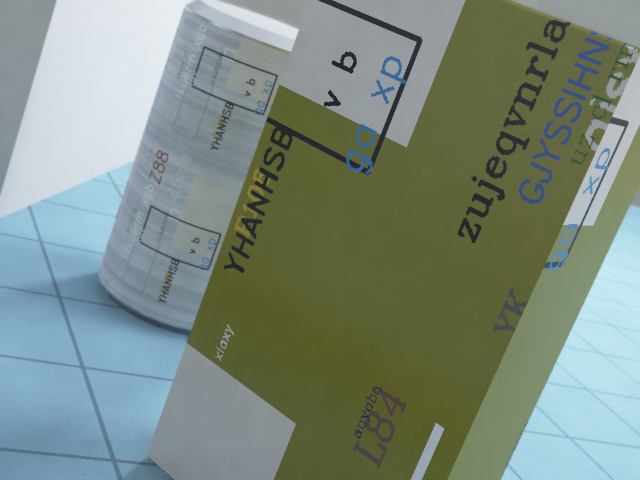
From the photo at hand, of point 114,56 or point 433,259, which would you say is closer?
point 433,259

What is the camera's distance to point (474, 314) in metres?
0.233

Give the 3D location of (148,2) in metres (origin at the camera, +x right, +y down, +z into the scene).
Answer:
(-0.089, -0.123, 0.518)

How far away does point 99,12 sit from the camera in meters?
0.456

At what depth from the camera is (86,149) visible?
514 mm

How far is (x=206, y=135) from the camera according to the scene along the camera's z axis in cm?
36.5

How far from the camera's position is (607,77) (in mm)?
214

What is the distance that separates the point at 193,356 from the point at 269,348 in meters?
0.028

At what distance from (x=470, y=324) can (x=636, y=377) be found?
363mm

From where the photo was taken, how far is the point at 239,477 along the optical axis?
0.276 metres

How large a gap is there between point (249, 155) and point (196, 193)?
0.080 ft

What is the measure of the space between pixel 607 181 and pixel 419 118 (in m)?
0.047

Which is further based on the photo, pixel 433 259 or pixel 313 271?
pixel 313 271

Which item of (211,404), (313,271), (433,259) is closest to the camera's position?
(433,259)

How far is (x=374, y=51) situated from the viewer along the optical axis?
0.249 meters

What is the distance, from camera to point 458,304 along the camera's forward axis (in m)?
0.235

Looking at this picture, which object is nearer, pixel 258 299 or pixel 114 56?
pixel 258 299

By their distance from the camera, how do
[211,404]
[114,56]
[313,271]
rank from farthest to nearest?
[114,56] > [211,404] > [313,271]

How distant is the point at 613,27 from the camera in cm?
383.9

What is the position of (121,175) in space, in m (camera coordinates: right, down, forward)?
(-0.113, -0.037, 0.568)

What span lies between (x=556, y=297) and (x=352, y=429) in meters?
0.061

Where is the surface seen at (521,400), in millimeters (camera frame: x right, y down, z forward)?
(51, 41, 253)

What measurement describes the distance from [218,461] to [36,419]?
58mm
